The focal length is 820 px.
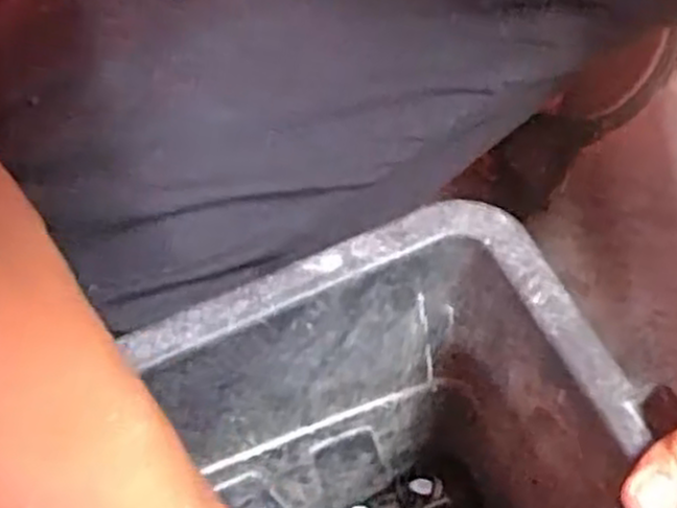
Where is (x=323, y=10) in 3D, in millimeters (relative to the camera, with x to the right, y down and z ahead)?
(-4, -101, 362)

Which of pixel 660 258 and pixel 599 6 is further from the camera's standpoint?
pixel 660 258

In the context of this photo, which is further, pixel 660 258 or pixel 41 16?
pixel 660 258

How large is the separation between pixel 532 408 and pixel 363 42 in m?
0.177

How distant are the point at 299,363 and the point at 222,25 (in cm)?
14.7

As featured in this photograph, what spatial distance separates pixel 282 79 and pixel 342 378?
0.144 meters

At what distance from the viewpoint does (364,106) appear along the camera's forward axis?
0.369 m

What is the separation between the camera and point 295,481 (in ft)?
1.486

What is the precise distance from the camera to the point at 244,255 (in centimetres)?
36.0

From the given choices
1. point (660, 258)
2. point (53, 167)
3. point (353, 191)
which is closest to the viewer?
point (53, 167)

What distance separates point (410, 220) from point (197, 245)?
0.090 metres

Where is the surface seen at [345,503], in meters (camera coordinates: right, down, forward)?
(0.005, 0.154, 0.494)

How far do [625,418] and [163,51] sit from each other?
9.15 inches

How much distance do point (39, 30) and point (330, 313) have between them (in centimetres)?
15.8

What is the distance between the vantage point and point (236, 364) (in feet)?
1.177

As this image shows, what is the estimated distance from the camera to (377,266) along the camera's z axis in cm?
35.1

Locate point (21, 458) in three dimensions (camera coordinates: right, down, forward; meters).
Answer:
(-0.096, 0.064, 0.261)

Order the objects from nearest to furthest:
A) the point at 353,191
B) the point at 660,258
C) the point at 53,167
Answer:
the point at 53,167 < the point at 353,191 < the point at 660,258

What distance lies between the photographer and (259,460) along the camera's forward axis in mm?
423

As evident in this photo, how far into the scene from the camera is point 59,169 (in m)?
0.331

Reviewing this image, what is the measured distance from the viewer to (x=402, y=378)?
1.399 feet

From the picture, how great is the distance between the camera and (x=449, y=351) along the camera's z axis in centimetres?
42.1
